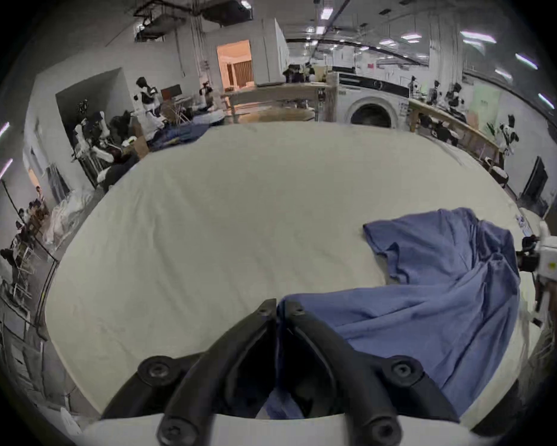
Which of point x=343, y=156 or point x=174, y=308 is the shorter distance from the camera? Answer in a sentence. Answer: Between point x=343, y=156 and point x=174, y=308, the one more in the foreground is point x=174, y=308.
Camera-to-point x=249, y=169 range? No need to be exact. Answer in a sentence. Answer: The range from the camera to point x=249, y=169 is 418 millimetres.
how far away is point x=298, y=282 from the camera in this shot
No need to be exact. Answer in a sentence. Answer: The range from the camera to point x=298, y=282 is 214 millimetres.
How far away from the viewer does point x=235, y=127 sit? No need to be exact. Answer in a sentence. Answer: Along the camera's viewing axis, point x=235, y=127 is 752 millimetres out.
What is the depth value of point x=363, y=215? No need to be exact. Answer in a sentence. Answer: Looking through the camera, point x=363, y=215 is about 286 millimetres away.
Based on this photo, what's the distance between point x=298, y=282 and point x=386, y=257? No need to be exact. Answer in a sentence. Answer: The estimated distance from point x=386, y=257 to point x=298, y=282 is 133 millimetres.
